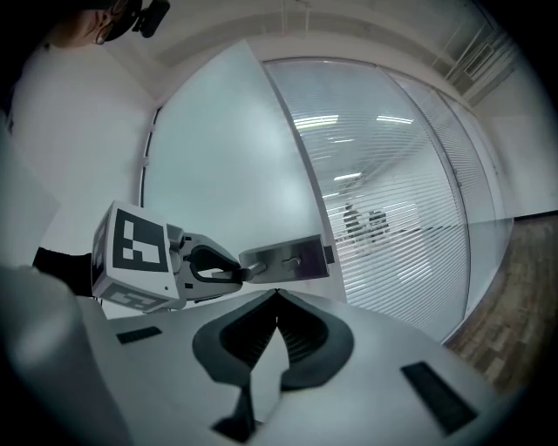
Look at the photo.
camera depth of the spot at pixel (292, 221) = 19.2 inches.
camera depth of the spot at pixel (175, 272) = 4.5 inches.
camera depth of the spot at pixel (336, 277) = 17.2 inches.
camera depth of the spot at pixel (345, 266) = 17.8 inches.
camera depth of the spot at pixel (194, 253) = 6.3 inches.
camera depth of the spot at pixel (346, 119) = 20.1 inches.
